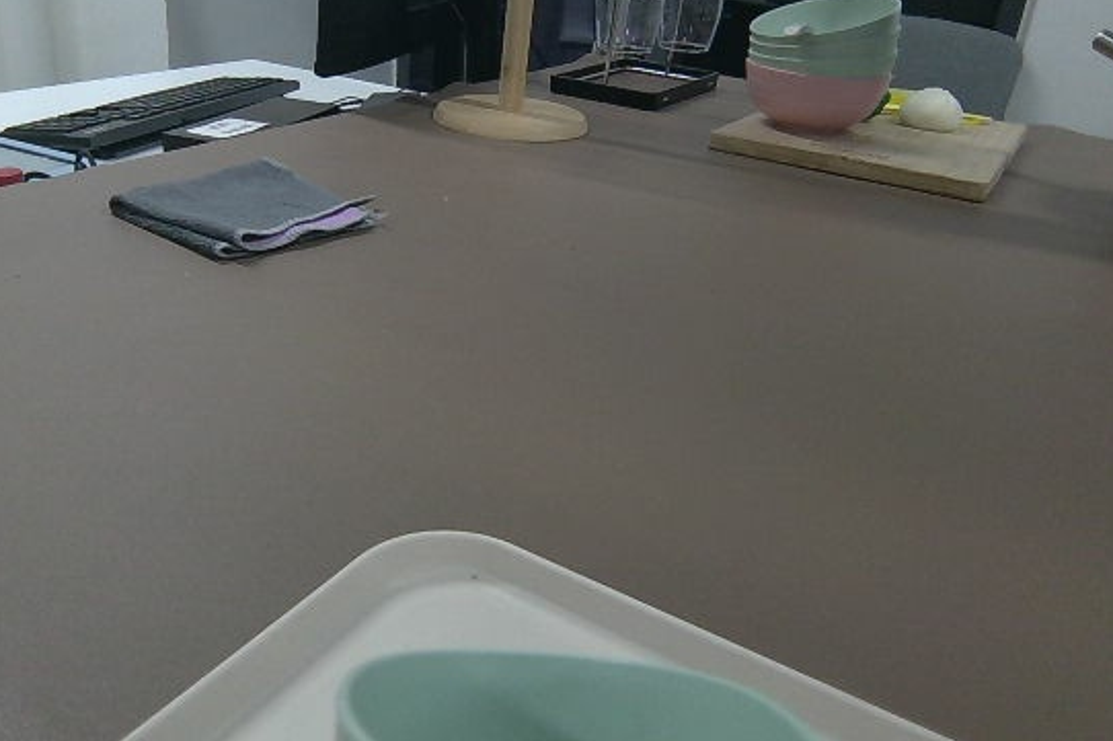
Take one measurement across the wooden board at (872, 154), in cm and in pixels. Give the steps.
Physical size ≈ 26.4 cm
Opposite edges: (710, 146), (1008, 162)
Apparent size = √((1008 − 710)² + (162 − 146)²) = 298 px
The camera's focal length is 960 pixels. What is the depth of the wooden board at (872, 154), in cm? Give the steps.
Depth = focal length × physical size / apparent size = 960 × 26.4 / 298 = 85.0 cm
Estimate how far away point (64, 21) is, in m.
2.376
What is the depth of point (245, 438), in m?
0.370
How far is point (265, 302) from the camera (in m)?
0.492
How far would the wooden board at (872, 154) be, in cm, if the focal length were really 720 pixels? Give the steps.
Depth = focal length × physical size / apparent size = 720 × 26.4 / 298 = 63.8 cm
